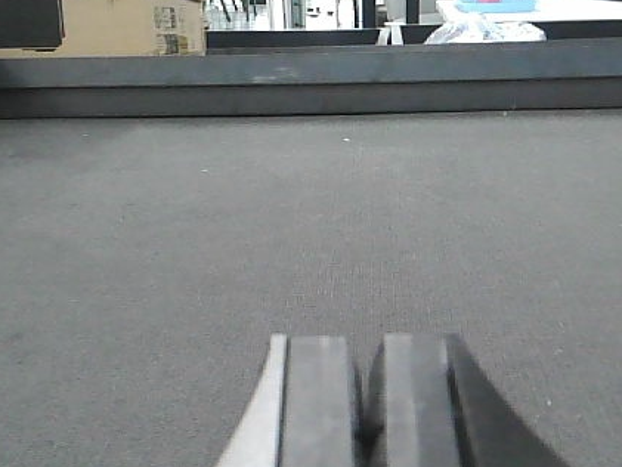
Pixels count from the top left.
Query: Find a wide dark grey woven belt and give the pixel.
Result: (x=333, y=215)
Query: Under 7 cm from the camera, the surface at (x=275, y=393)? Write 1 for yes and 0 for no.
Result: 0
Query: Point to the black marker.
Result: black marker not found
